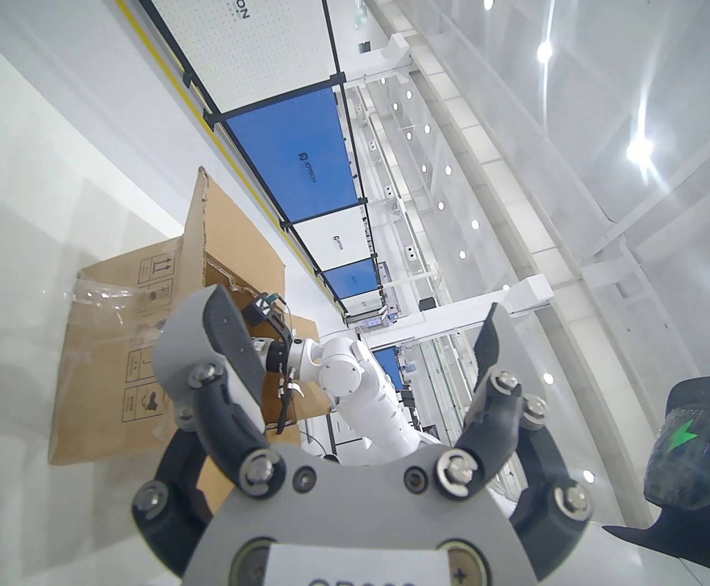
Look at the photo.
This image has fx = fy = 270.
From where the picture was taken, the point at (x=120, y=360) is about 27 cm away.
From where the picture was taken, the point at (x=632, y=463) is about 358 cm away.
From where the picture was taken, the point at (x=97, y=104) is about 107 cm away.
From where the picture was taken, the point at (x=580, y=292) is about 440 cm away.
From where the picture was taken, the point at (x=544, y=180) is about 454 cm away.
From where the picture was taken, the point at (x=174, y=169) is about 154 cm away.
